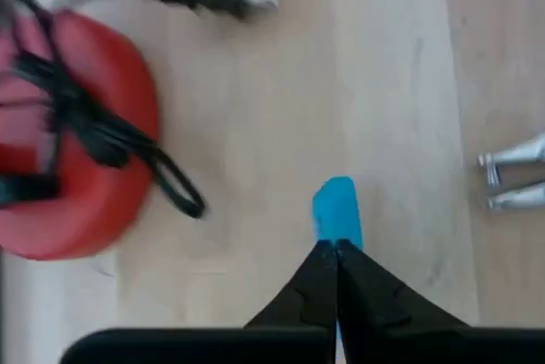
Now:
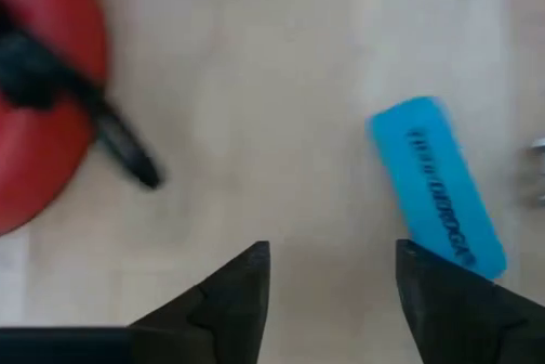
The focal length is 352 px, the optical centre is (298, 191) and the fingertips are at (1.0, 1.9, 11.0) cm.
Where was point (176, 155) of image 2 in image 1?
[215, 189]
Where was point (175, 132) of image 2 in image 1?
[213, 171]
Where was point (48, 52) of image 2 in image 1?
[126, 133]
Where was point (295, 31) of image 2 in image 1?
[294, 86]
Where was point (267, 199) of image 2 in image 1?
[287, 217]
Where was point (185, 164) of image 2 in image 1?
[222, 195]
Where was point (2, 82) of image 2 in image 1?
[97, 155]
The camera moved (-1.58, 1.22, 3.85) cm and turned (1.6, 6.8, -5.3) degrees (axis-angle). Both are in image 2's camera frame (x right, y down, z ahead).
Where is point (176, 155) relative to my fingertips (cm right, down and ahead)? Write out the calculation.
In image 1: (215, 189)
Lens distortion: small
Without the rotation = (215, 189) rotated by (-1.6, -6.8, 5.3) degrees = (170, 189)
Disparity in y = 189 − 155 = 34 px
Pixels from centre = 189 − 191 = -2 px
Depth = (focal length × move down − pixels from centre × move ahead) ÷ disparity = (352 × 1.22 − (-2) × 3.85) ÷ 34 = (429.44 − (-7.7)) ÷ 34 = 437.14 ÷ 34 = 12.9 cm
Right of the camera = (x − centre x) × depth ÷ focal length = (176 − 298) × 12.9 ÷ 352 = -4.5 cm
Down from the camera = (y − centre y) × depth ÷ focal length = (155 − 191) × 12.9 ÷ 352 = -1.3 cm
From the fingertips = (right, down, depth) − fingertips = (-4.5, -1.3, 12.9) − (1.0, 1.9, 11.0) = (-5.5, -3.2, 1.9) cm
If I closed now, would that point be between the fingertips? no
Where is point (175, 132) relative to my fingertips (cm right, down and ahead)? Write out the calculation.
In image 1: (213, 171)
Lens distortion: small
Without the rotation = (213, 171) rotated by (-1.6, -6.8, 5.3) degrees = (169, 170)
Disparity in y = 170 − 132 = 38 px
Pixels from centre = 170 − 191 = -21 px
Depth = (focal length × move down − pixels from centre × move ahead) ÷ disparity = (352 × 1.22 − (-21) × 3.85) ÷ 38 = (429.44 − (-80.85)) ÷ 38 = 510.29 ÷ 38 = 13.4 cm
Right of the camera = (x − centre x) × depth ÷ focal length = (175 − 298) × 13.4 ÷ 352 = -4.7 cm
Down from the camera = (y − centre y) × depth ÷ focal length = (132 − 191) × 13.4 ÷ 352 = -2.2 cm
From the fingertips = (right, down, depth) − fingertips = (-4.7, -2.2, 13.4) − (1.0, 1.9, 11.0) = (-5.7, -4.1, 2.4) cm
If I closed now, would that point be between the fingertips? no
